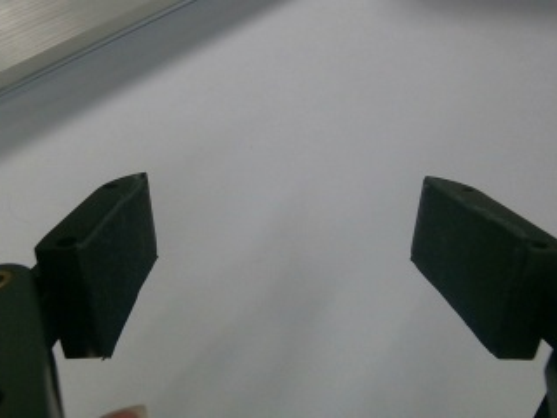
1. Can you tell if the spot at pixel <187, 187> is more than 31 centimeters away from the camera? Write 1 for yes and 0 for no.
0
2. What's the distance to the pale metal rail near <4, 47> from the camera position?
That's 21.8 centimeters.
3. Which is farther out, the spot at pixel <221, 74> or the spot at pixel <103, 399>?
The spot at pixel <221, 74> is deeper.
